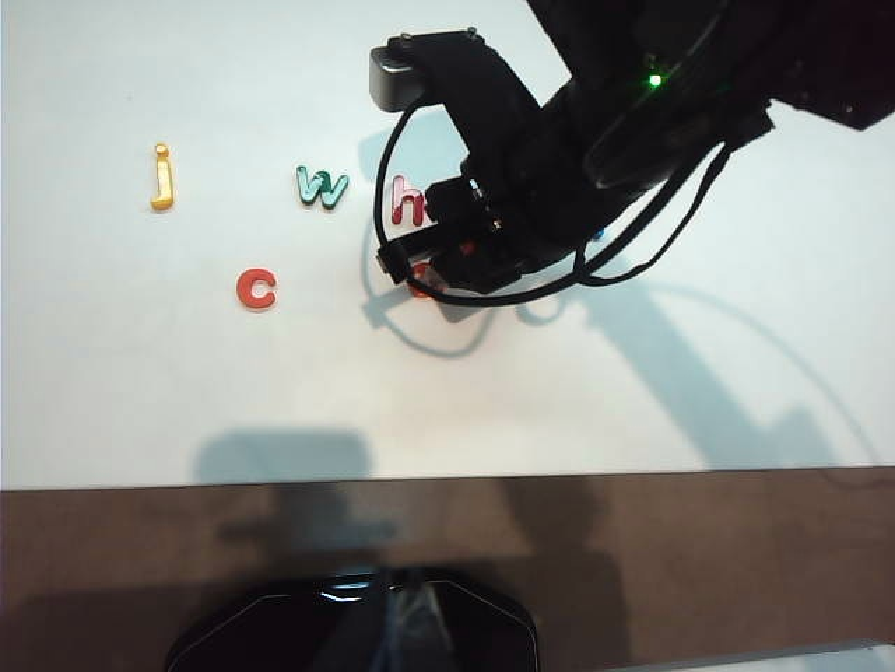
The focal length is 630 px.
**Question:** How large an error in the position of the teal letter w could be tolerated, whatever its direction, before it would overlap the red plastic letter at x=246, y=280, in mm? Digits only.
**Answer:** 49

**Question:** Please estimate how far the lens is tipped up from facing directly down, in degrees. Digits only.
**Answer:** 16

